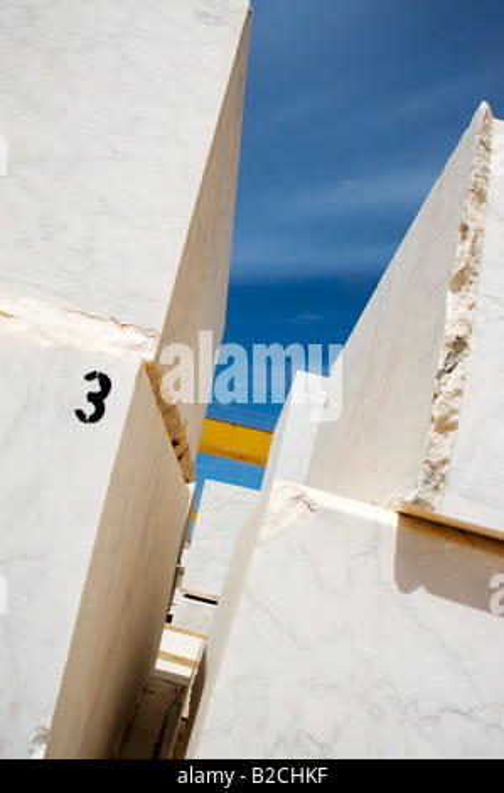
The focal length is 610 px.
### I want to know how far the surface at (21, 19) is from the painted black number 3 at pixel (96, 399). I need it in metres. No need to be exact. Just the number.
1.3

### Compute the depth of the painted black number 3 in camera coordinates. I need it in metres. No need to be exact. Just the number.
1.7

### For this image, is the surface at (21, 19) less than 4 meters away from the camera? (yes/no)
Yes

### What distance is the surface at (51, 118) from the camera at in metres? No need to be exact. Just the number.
2.0

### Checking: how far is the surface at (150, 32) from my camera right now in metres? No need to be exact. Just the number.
2.1

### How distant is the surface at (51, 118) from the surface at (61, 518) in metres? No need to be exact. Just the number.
1.3

